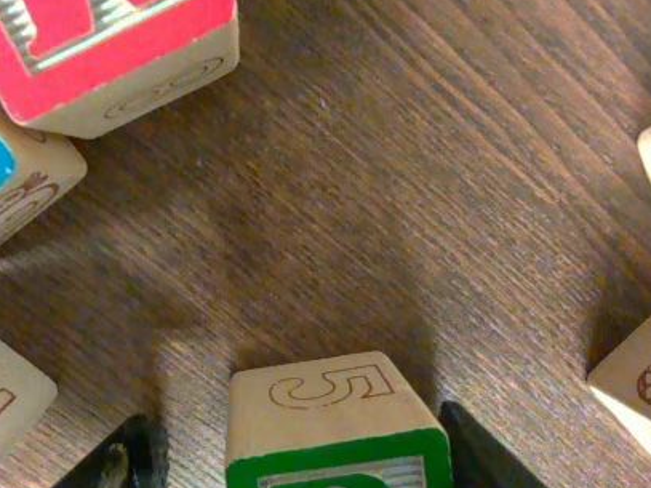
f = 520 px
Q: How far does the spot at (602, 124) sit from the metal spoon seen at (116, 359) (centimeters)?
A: Not found
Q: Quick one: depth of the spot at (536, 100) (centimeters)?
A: 9.9
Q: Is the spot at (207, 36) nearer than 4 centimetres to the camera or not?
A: No
